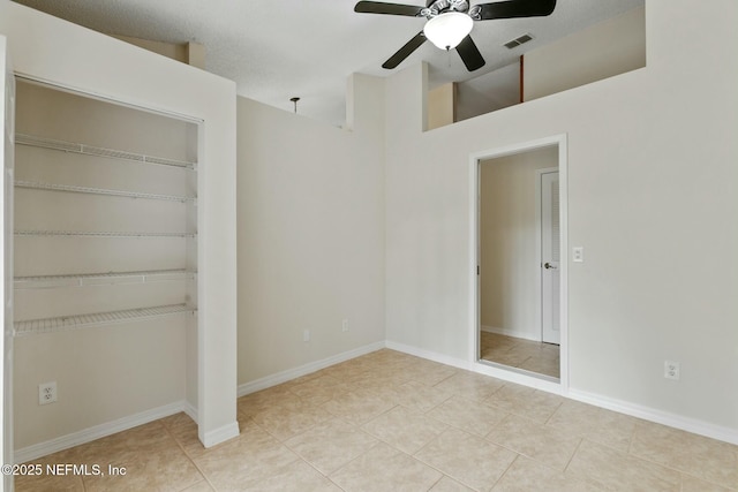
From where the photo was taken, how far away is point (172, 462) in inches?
81.9

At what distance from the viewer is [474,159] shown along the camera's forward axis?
11.3 ft

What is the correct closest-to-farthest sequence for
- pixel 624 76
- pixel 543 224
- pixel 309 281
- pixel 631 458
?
1. pixel 631 458
2. pixel 624 76
3. pixel 309 281
4. pixel 543 224

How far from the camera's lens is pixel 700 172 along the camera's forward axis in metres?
2.30

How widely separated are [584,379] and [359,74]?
3.79m

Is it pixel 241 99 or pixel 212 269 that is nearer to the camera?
pixel 212 269

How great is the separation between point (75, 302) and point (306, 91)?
3.26m

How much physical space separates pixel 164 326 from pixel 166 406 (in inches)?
24.4

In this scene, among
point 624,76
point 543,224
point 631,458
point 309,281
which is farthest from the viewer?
point 543,224

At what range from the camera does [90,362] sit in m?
2.32

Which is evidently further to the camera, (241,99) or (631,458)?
(241,99)

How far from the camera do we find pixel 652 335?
8.18 ft

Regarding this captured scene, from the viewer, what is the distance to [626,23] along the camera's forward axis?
304 cm

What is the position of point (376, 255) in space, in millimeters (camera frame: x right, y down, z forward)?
(92, 114, 4199)

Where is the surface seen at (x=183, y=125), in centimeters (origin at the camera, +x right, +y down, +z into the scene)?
(-147, -96, 270)

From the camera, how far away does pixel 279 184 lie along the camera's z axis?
324 centimetres

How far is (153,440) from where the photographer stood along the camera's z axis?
7.58 feet

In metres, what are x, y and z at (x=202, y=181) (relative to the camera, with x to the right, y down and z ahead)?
(-1.11, -0.43, 2.27)

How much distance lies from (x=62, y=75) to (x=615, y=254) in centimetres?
369

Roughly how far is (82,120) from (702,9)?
4234mm

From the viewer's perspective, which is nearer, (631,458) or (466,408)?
(631,458)

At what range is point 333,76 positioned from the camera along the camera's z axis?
12.8 ft

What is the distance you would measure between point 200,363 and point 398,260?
8.14 ft
